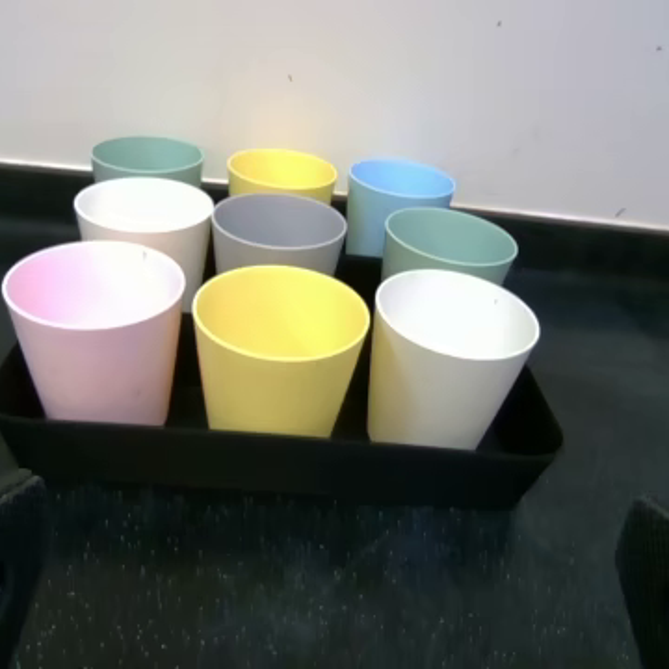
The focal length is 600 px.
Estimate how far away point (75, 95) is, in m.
0.436
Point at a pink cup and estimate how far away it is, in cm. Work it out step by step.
Pixel: (90, 290)
Opposite edges: (85, 420), (96, 242)
Span in the image = √((96 − 85)² + (420 − 242)²) = 178 px
Real span ≈ 8.2 cm
Distance = focal length × real span / span in the image = 600 × 8.2 / 178 = 27.6 cm
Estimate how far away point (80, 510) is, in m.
0.265
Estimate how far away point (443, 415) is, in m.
0.260
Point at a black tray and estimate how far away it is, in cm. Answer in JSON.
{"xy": [181, 454], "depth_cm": 26.2}
